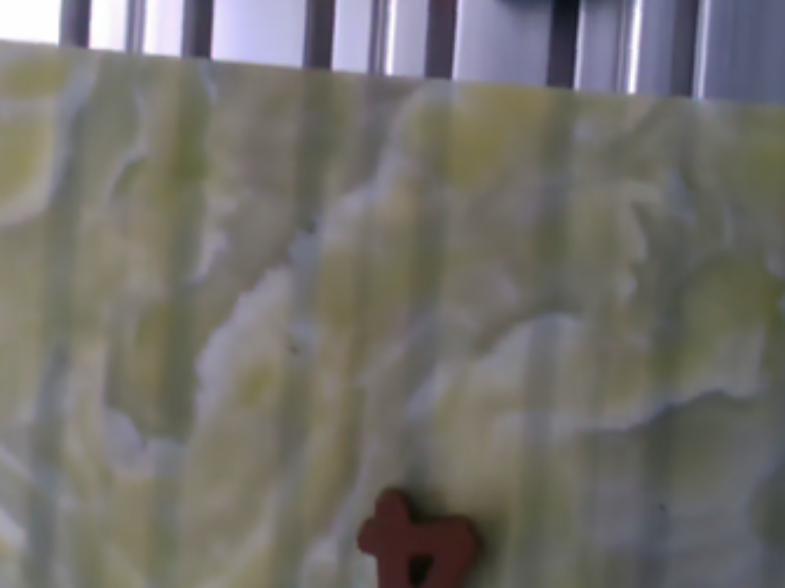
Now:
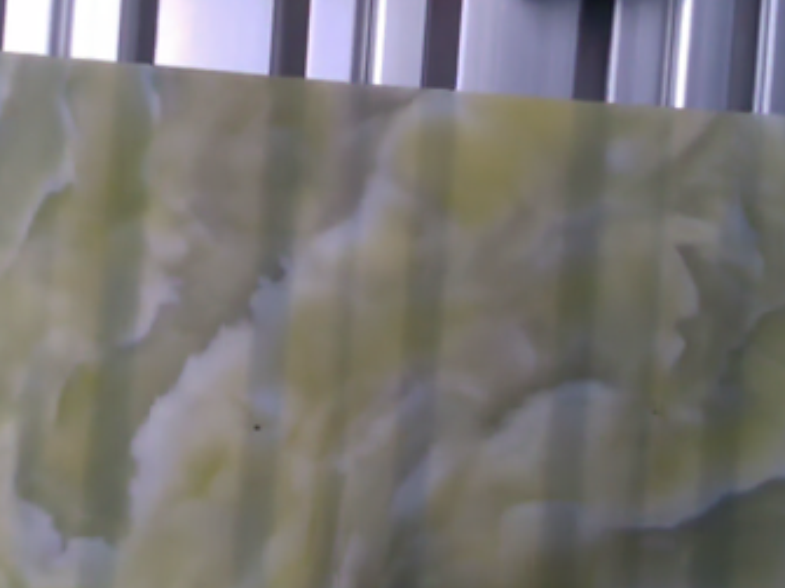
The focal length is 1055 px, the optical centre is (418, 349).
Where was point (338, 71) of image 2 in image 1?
[358, 64]
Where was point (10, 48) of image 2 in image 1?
[95, 45]
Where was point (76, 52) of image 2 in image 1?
[147, 48]
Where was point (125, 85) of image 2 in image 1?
[188, 76]
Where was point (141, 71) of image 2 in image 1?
[201, 64]
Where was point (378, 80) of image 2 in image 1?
[390, 71]
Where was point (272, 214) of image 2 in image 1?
[306, 179]
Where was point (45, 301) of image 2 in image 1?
[125, 249]
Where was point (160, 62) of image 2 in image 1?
[215, 56]
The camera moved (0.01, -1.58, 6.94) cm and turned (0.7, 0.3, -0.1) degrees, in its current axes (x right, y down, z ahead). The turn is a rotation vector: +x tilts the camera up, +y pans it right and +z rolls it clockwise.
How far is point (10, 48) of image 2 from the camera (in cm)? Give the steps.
Same point in image 1: (95, 45)
Lens distortion: small
Corrected for the turn = (95, 45) rotated by (-0.7, -0.3, 0.1) degrees = (91, 58)
Parallax in x = 91 - 10 = 81 px
Pixels from centre = 91 - 418 = -327 px
Depth = (focal length * move right - pixels from centre * move ahead) / parallax = (1055 * 0.01 - (-327) * 6.94) / 81 = (10.55 - (-2269.38)) / 81 = 2279.93 / 81 = 28.1 cm
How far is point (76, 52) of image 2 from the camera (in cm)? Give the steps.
Same point in image 1: (147, 48)
Lens distortion: small
Corrected for the turn = (147, 48) rotated by (-0.7, -0.3, 0.1) degrees = (143, 61)
Parallax in x = 143 - 76 = 67 px
Pixels from centre = 143 - 418 = -275 px
Depth = (focal length * move right - pixels from centre * move ahead) / parallax = (1055 * 0.01 - (-275) * 6.94) / 67 = (10.55 - (-1908.5)) / 67 = 1919.05 / 67 = 28.6 cm
